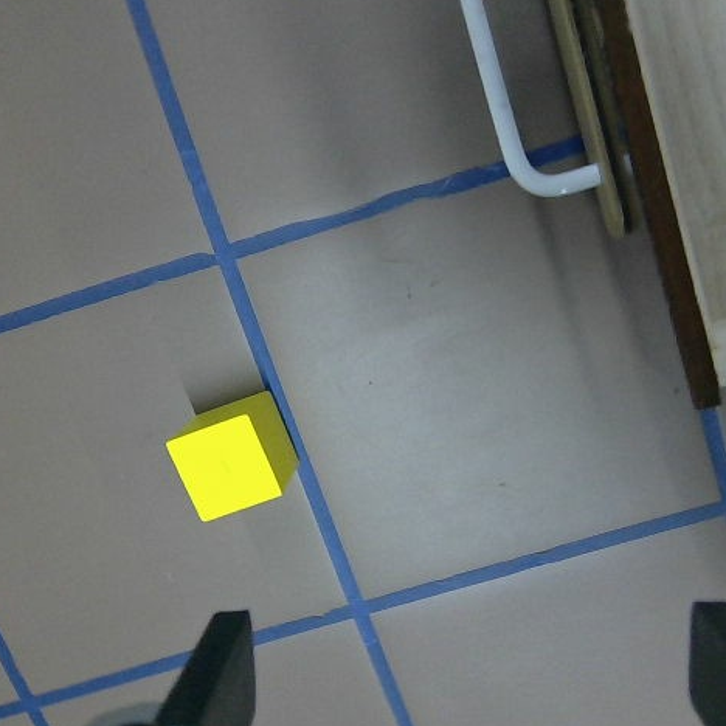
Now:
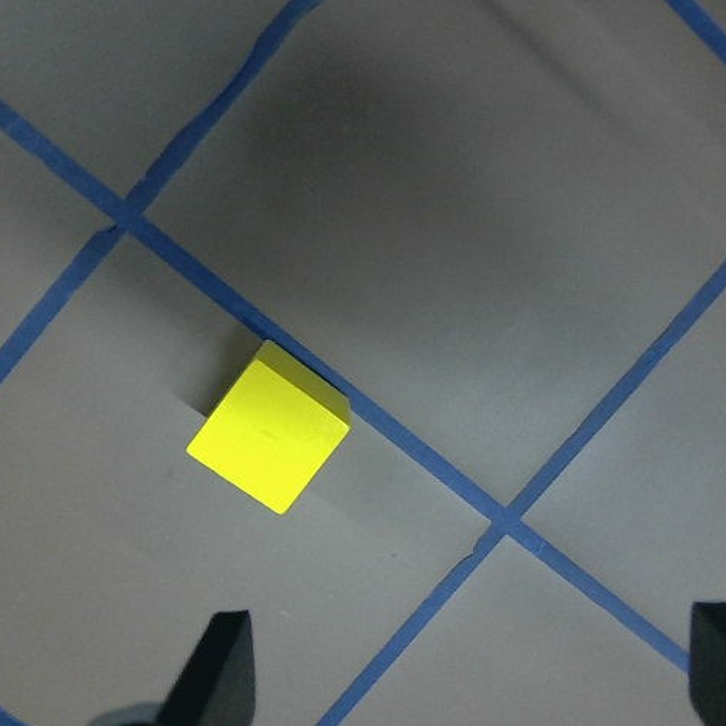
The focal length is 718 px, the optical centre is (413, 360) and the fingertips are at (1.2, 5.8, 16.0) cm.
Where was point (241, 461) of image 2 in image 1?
[197, 473]
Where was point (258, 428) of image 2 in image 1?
[220, 458]
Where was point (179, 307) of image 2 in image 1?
[221, 334]
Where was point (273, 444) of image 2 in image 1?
[225, 474]
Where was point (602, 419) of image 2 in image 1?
[466, 581]
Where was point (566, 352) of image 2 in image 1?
[466, 523]
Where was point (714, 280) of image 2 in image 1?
[601, 537]
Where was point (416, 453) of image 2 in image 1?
[323, 525]
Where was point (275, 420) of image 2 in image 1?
[235, 459]
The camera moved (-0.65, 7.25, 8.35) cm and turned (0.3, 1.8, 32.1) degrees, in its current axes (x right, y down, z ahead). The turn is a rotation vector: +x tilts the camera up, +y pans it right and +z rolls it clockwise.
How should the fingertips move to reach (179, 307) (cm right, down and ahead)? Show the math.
Match in image 1: (221, 334)
Lens distortion: small
Without the rotation = (221, 334) rotated by (-0.3, -1.8, -32.1) degrees = (214, 451)
Disparity in y = 451 - 307 = 144 px
Pixels from centre = 451 - 360 = 91 px
Depth = (focal length * move down - pixels from centre * move ahead) / disparity = (718 * 7.25 - 91 * 8.35) / 144 = (5205.5 - 759.85) / 144 = 4445.65 / 144 = 30.9 cm
Right of the camera = (x - centre x) * depth / focal length = (179 - 413) * 30.9 / 718 = -10.1 cm
Down from the camera = (y - centre y) * depth / focal length = (307 - 360) * 30.9 / 718 = -2.3 cm
From the fingertips = (right, down, depth) - fingertips = (-10.1, -2.3, 30.9) - (1.2, 5.8, 16.0) = (-11.3, -8.1, 14.9) cm
Is that point where the fingertips would close? no
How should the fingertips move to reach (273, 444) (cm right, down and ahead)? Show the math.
Match in image 1: (225, 474)
Lens distortion: small
Without the rotation = (225, 474) rotated by (-0.3, -1.8, -32.1) degrees = (293, 568)
Disparity in y = 568 - 444 = 124 px
Pixels from centre = 568 - 360 = 208 px
Depth = (focal length * move down - pixels from centre * move ahead) / disparity = (718 * 7.25 - 208 * 8.35) / 124 = (5205.5 - 1736.8) / 124 = 3468.7 / 124 = 28.0 cm
Right of the camera = (x - centre x) * depth / focal length = (273 - 413) * 28.0 / 718 = -5.5 cm
Down from the camera = (y - centre y) * depth / focal length = (444 - 360) * 28.0 / 718 = 3.3 cm
From the fingertips = (right, down, depth) - fingertips = (-5.5, 3.3, 28.0) - (1.2, 5.8, 16.0) = (-6.7, -2.5, 12.0) cm
Is that point where the fingertips would close? no
